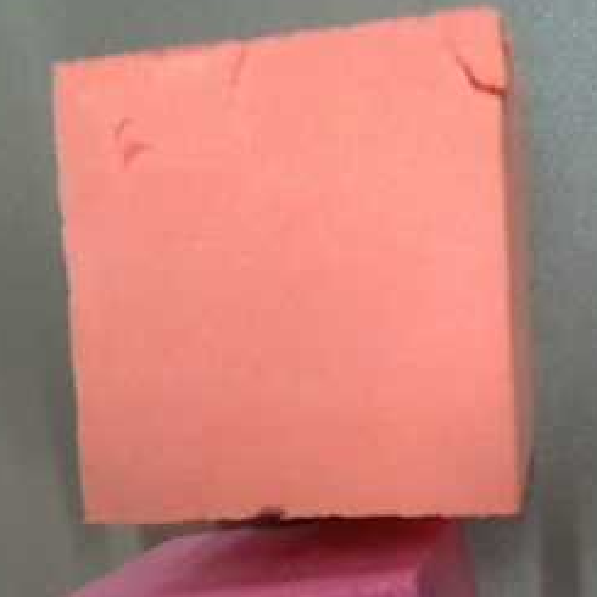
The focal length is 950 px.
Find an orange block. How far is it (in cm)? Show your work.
Position in the image: (296, 210)
Opposite edges: (281, 38), (316, 514)
Apparent size = √((316 − 281)² + (514 − 38)²) = 477 px
Physical size ≈ 6.0 cm
Depth = focal length × physical size / apparent size = 950 × 6.0 / 477 = 11.9 cm
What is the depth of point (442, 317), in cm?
11.7
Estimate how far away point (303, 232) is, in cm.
11.9
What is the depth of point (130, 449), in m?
0.127
